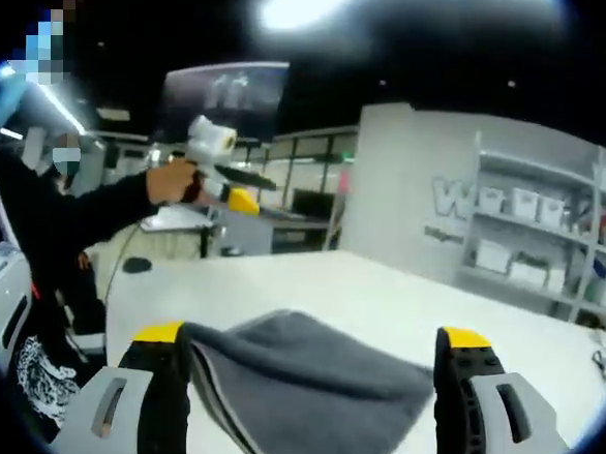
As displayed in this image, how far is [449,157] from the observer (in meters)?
2.228

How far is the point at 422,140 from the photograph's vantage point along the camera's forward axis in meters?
2.449

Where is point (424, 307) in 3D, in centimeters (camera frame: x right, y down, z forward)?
(38.8, 25.8, 59.2)

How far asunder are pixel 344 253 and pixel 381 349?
0.877 m

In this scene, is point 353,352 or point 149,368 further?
point 353,352

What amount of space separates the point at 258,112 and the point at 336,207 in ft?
7.884

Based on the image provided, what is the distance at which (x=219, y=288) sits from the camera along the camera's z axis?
531 millimetres

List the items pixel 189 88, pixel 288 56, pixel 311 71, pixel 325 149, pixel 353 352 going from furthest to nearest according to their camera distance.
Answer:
pixel 325 149 → pixel 311 71 → pixel 288 56 → pixel 189 88 → pixel 353 352

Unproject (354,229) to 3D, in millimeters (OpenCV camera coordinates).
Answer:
(717, 29, 3025)

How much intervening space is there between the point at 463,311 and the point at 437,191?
2.233m

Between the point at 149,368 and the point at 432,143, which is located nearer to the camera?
the point at 149,368

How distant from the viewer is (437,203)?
7.688 feet

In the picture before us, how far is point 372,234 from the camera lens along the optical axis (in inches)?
112.39

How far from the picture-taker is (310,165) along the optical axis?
4462 mm

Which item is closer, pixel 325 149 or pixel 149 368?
pixel 149 368

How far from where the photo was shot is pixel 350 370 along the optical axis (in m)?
0.285

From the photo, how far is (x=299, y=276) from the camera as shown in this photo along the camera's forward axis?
0.739 meters

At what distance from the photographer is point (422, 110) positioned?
241.4 centimetres

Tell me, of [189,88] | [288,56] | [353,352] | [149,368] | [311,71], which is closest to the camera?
[149,368]

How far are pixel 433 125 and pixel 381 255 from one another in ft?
6.353

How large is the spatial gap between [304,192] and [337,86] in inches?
86.48

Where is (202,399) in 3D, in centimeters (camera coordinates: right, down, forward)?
(-13.0, 21.9, 19.3)

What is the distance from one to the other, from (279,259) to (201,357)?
66.8cm
